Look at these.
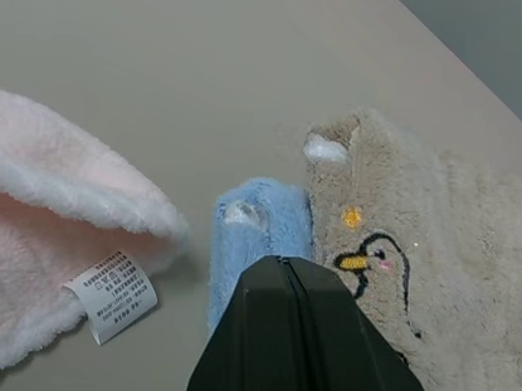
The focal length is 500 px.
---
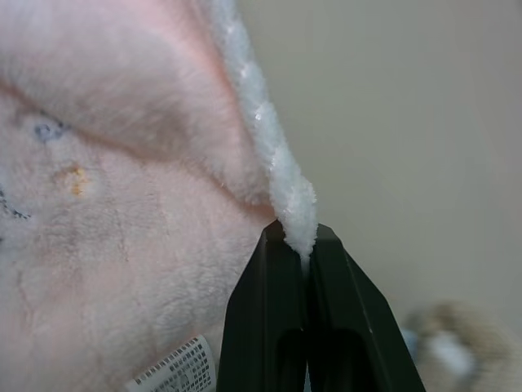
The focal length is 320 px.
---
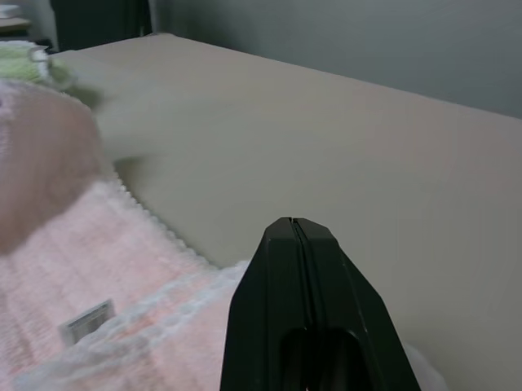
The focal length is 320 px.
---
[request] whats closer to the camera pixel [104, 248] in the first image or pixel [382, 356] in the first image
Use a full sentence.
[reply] Between pixel [382, 356] in the first image and pixel [104, 248] in the first image, the nearer to the camera turns out to be pixel [382, 356] in the first image.
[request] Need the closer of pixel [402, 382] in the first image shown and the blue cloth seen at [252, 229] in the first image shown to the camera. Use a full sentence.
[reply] Of pixel [402, 382] in the first image shown and the blue cloth seen at [252, 229] in the first image shown, the camera is closer to pixel [402, 382] in the first image shown.
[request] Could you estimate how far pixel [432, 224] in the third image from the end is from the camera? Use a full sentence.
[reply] Measured from the camera, pixel [432, 224] in the third image from the end is 150 millimetres away.
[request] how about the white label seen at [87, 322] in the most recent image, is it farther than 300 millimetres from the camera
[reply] No.
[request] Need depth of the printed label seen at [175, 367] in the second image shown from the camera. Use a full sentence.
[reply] The depth at the printed label seen at [175, 367] in the second image shown is 91 millimetres.
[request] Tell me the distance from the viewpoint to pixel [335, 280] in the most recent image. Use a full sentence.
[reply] The depth at pixel [335, 280] in the most recent image is 65 millimetres.
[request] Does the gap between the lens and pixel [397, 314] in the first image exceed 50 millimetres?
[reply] Yes.
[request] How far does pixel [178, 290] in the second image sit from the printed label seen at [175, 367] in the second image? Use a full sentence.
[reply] The vector from the printed label seen at [175, 367] in the second image to pixel [178, 290] in the second image has a length of 21 millimetres.
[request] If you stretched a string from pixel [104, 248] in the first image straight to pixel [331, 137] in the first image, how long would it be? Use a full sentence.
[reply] The direct distance between pixel [104, 248] in the first image and pixel [331, 137] in the first image works out to 77 millimetres.
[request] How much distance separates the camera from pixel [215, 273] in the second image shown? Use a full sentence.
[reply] The depth at pixel [215, 273] in the second image shown is 98 millimetres.
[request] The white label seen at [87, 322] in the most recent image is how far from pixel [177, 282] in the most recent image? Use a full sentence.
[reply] A string stretched from pixel [177, 282] in the most recent image to the white label seen at [87, 322] in the most recent image would measure 41 millimetres.
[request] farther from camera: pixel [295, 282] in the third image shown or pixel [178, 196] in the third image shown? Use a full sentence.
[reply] Between pixel [295, 282] in the third image shown and pixel [178, 196] in the third image shown, the greater distance from the camera belongs to pixel [178, 196] in the third image shown.
